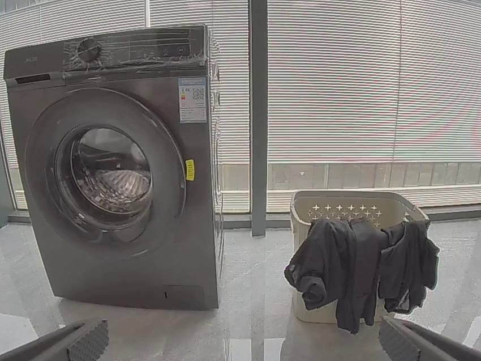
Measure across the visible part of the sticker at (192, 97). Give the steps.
True size ≈ 10.8 cm
Opposite edges: (192, 78), (193, 122)
Size in the image = √((193 - 192)² + (122 - 78)²) = 44 px
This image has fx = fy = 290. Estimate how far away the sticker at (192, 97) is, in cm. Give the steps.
Distance from the camera = focal length · true size / size in the image = 290 · 10.8 / 44 = 71.2 cm
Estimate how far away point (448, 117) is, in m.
1.349
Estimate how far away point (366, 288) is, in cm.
67.0
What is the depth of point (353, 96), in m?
1.330
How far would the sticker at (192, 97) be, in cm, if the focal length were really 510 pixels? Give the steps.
Distance from the camera = focal length · true size / size in the image = 510 · 10.8 / 44 = 125.2 cm
